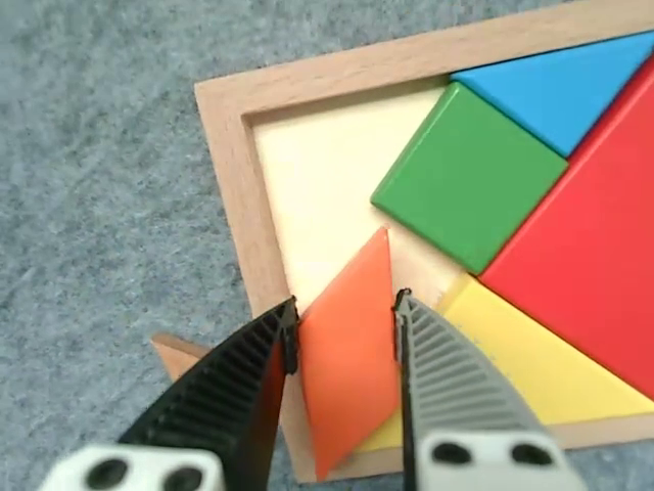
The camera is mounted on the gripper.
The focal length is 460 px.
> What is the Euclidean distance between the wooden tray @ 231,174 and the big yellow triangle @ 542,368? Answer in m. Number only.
0.099
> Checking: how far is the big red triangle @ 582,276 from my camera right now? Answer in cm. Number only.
12.0
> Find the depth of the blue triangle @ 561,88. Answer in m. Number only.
0.109
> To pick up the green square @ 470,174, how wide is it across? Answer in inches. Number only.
1.4
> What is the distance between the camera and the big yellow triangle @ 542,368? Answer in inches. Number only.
5.0
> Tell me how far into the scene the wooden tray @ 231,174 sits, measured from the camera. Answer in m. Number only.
0.119
